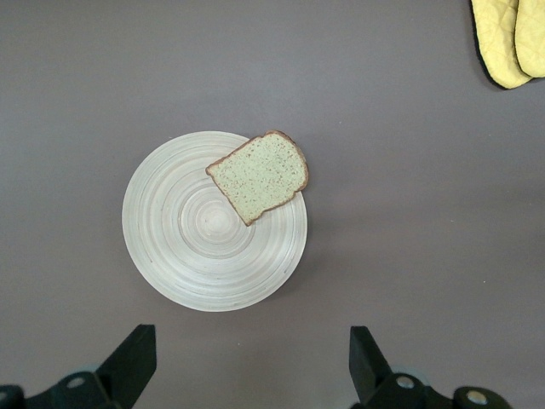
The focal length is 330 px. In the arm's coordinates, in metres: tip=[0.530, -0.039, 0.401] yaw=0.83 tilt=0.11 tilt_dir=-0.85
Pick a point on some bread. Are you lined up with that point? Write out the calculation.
Bread: at (260, 176)
Spot straight below the gripper: (271, 202)
Offset right in the picture ≈ -0.016 m
Offset up in the picture ≈ 0.042 m
Picture right, in the arm's axes = (cos(yaw), sin(yaw)) = (cos(0.83), sin(0.83)) = (0.675, 0.738)
Picture up, in the arm's axes = (-sin(yaw), cos(yaw)) = (-0.738, 0.675)
Move = offset right × picture right + offset up × picture up = -0.016 × (0.675, 0.738) + 0.042 × (-0.738, 0.675) = (-0.042, 0.017) m
Target = tip + move = (0.530, -0.039) + (-0.042, 0.017) = (0.488, -0.022) m
Distance to move = √((-0.042)² + 0.017²) = 0.045 m
Lined up (within 0.02 m)? 0.045 ≥ 0.02, so no
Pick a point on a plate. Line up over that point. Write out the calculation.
Plate: at (188, 247)
Spot straight below the gripper: (271, 202)
Offset right in the picture ≈ -0.145 m
Offset up in the picture ≈ -0.081 m
Picture right, in the arm's axes = (cos(yaw), sin(yaw)) = (cos(0.83), sin(0.83)) = (0.675, 0.738)
Picture up, in the arm's axes = (-sin(yaw), cos(yaw)) = (-0.738, 0.675)
Move = offset right × picture right + offset up × picture up = -0.145 × (0.675, 0.738) + (-0.081) × (-0.738, 0.675) = (-0.038, -0.162) m
Target = tip + move = (0.530, -0.039) + (-0.038, -0.162) = (0.492, -0.201) m
Distance to move = √((-0.038)² + (-0.162)²) = 0.166 m
Lined up to begin with (within 0.02 m)? 0.166 ≥ 0.02, so no
